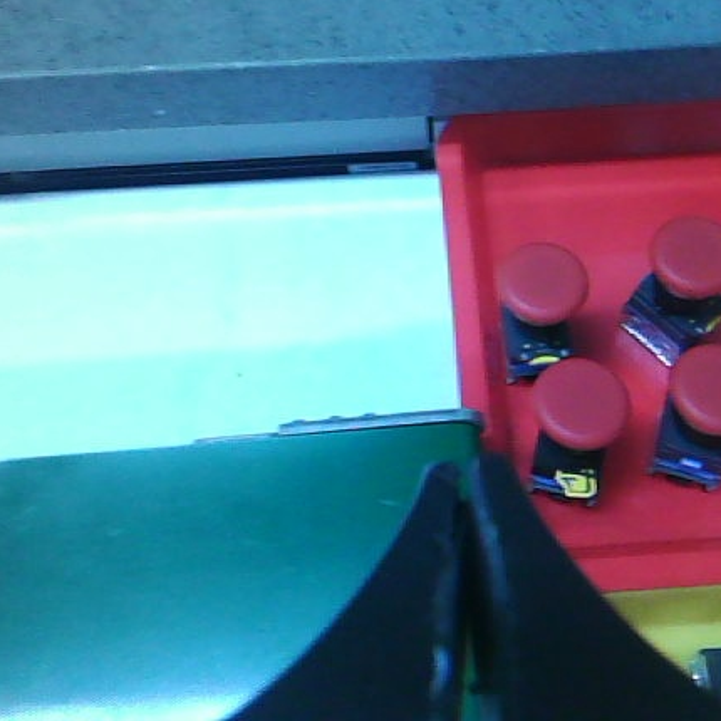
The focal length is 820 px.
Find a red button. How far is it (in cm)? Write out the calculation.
Position in the image: (579, 401)
Edge pixels: (535, 404), (629, 404)
Apparent span = 629 - 535 = 94 px
True span: about 3.6 cm
Distance = focal length * true span / apparent span = 820 * 3.6 / 94 = 31.4 cm
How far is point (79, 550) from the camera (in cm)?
29.9
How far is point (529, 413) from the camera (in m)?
0.393
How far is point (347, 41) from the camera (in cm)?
38.6
